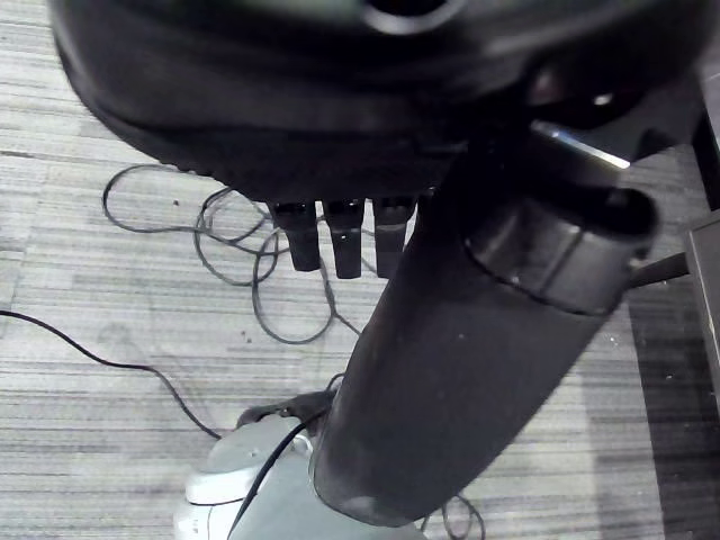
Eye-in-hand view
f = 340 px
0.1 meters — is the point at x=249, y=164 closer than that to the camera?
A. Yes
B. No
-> A. Yes
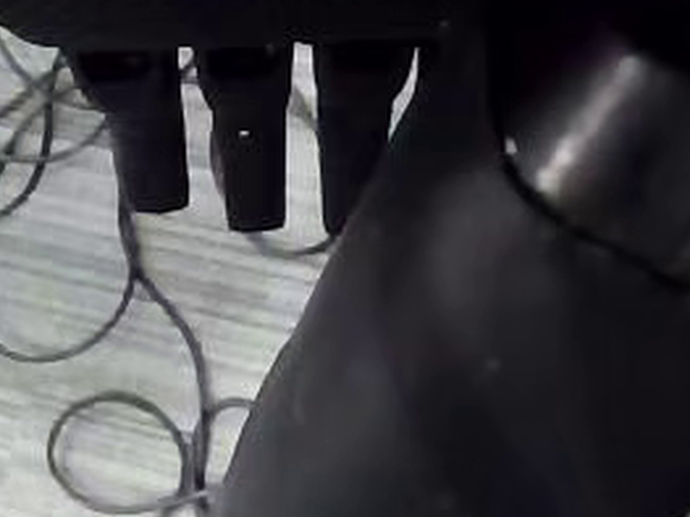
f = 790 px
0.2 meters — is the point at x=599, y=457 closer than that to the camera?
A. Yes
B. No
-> A. Yes
